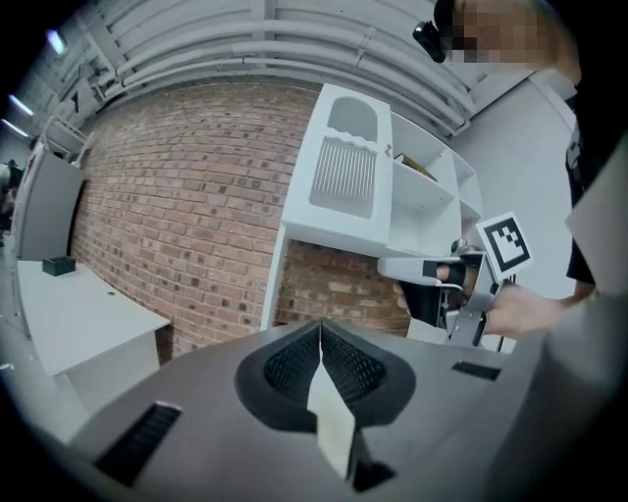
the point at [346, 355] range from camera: 77 mm
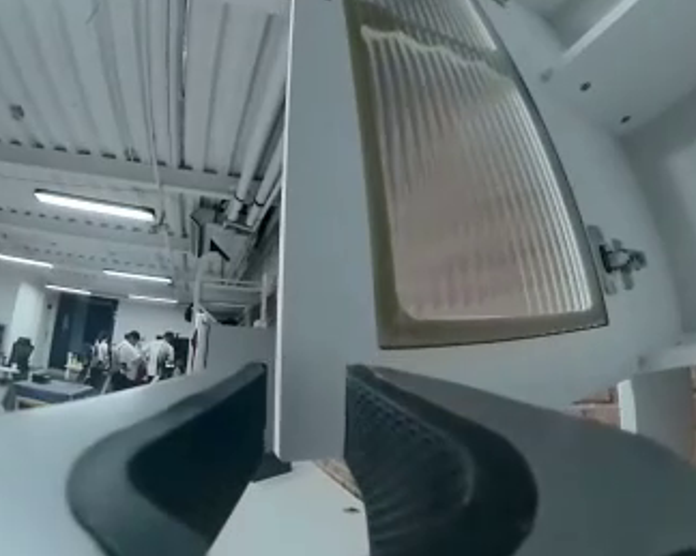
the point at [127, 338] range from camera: 3665 mm
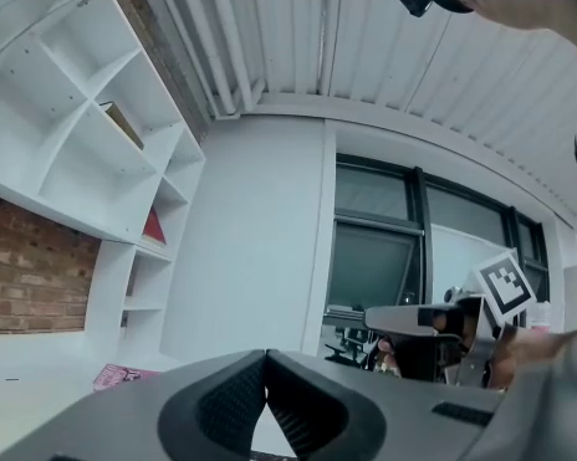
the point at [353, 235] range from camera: 1619 mm
